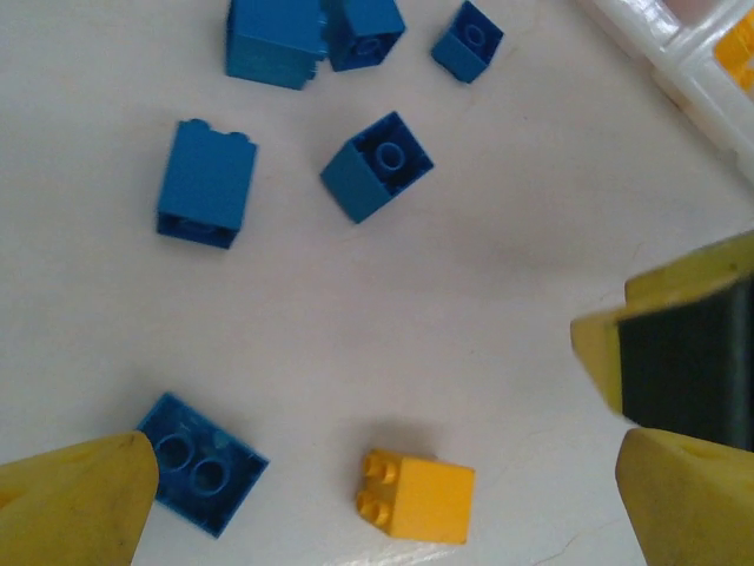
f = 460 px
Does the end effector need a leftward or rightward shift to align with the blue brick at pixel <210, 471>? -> left
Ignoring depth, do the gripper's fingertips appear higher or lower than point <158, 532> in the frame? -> higher
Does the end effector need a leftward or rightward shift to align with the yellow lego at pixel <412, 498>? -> right
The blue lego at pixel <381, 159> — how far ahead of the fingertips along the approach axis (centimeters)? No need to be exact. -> about 14 cm
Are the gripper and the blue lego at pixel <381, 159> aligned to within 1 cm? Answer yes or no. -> no
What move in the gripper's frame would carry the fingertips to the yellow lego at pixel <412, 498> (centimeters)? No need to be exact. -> 1 cm right, 9 cm down, 7 cm forward
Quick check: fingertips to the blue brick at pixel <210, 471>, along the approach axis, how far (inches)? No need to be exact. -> about 2 in
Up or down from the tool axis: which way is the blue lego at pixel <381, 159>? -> up
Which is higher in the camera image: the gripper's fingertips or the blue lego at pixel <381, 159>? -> the blue lego at pixel <381, 159>
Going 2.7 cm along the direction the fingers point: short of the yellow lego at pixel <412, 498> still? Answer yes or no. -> yes
